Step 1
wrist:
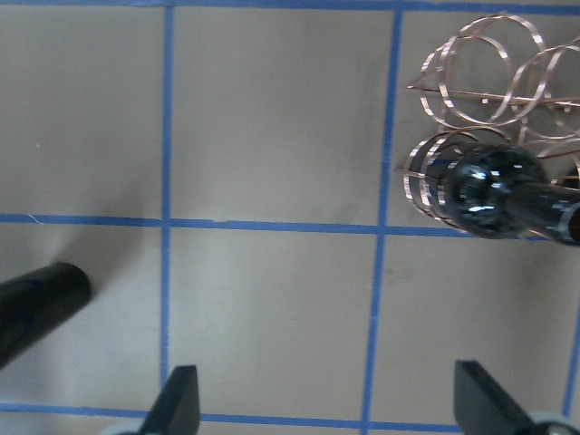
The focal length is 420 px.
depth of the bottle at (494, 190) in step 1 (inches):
11
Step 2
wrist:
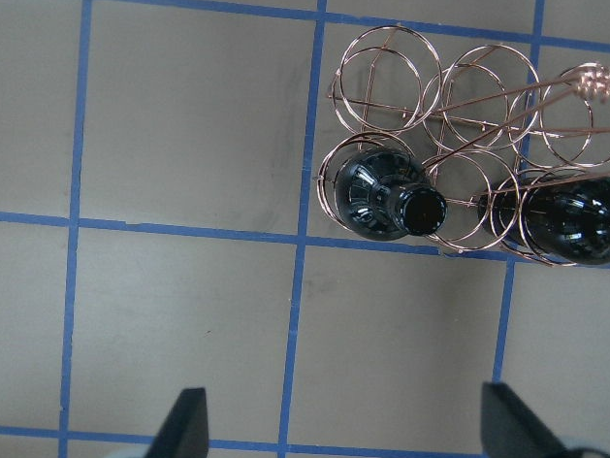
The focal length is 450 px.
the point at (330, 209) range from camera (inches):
18
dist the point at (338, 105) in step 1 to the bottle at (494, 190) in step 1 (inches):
8
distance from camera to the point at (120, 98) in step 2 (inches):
18
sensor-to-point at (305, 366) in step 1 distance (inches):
20
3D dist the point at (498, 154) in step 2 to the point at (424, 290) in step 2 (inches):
7
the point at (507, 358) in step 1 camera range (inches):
19
